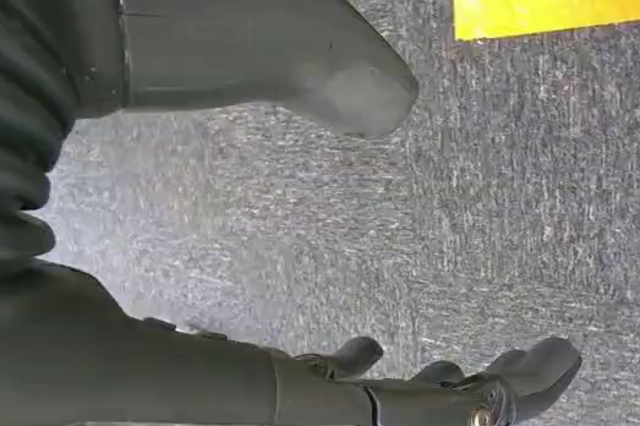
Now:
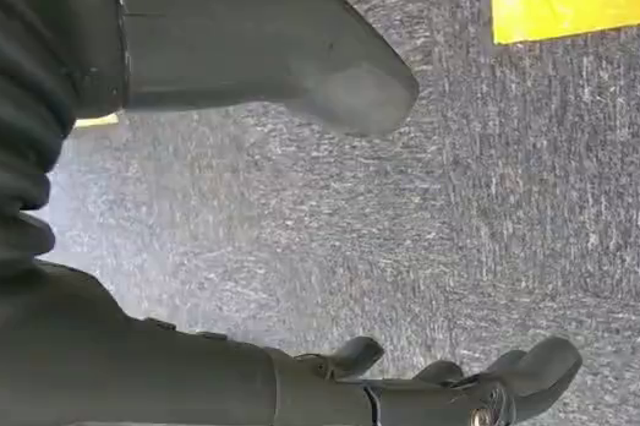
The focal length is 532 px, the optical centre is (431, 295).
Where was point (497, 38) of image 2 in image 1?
[458, 34]
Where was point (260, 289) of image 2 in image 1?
[225, 277]
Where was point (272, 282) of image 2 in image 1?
[237, 270]
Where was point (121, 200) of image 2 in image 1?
[82, 184]
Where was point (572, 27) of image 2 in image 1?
[529, 26]
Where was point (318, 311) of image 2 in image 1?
[284, 299]
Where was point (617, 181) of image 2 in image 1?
[570, 176]
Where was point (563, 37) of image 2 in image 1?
[521, 36]
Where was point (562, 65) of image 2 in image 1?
[519, 63]
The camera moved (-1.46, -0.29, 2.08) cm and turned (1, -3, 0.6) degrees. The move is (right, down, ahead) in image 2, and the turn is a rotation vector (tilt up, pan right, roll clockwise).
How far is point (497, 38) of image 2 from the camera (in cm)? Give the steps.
Match in image 1: (458, 34)
Lens distortion: small
With the camera's turn undone = (458, 34) rotated by (-1, 3, -0.6) degrees = (483, 44)
Disparity in x = 483 - 497 = -14 px
Pixels from centre = 483 - 431 = 52 px
Depth = (focal length × move right - pixels from centre × move ahead) / disparity = (532 × (-1.46) - 52 × 2.08) / (-14) = (-776.72 - 108.16) / (-14) = -884.88 / (-14) = 63.2 cm
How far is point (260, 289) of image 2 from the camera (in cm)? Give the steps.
Match in image 1: (225, 277)
Lens distortion: small
With the camera's turn undone = (225, 277) rotated by (-1, 3, -0.6) degrees = (256, 289)
Disparity in x = 256 - 260 = -4 px, too small to triangulate
Estimated depth ≈ 115.2 cm
